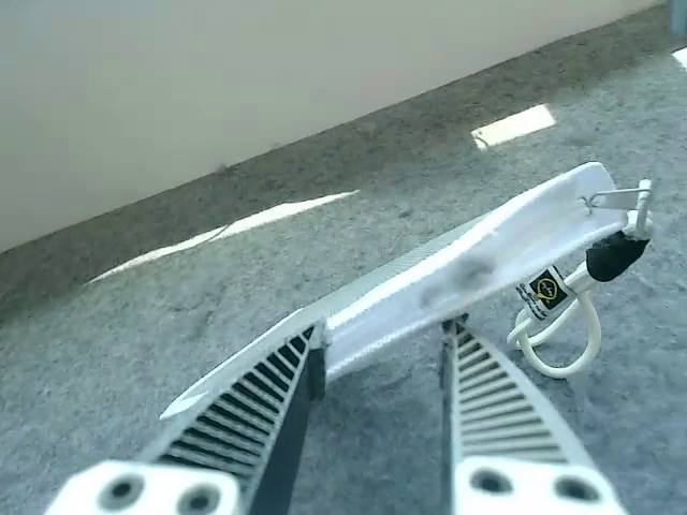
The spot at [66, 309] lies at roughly 0.440m from the camera.
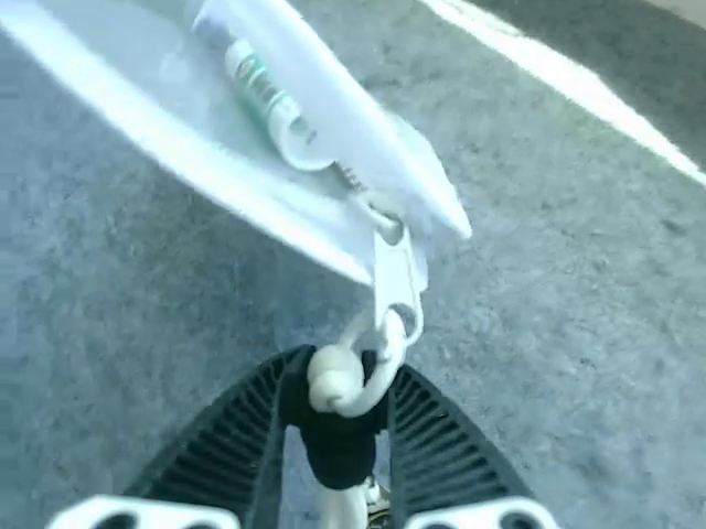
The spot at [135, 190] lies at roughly 0.268m from the camera.
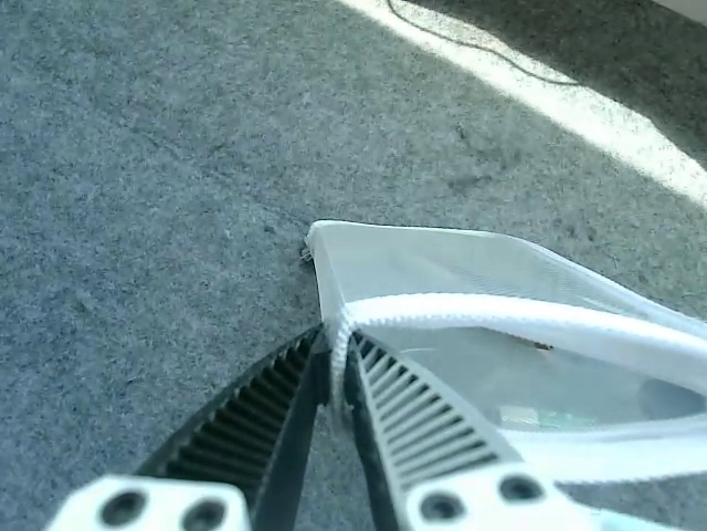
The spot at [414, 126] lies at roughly 0.347m from the camera.
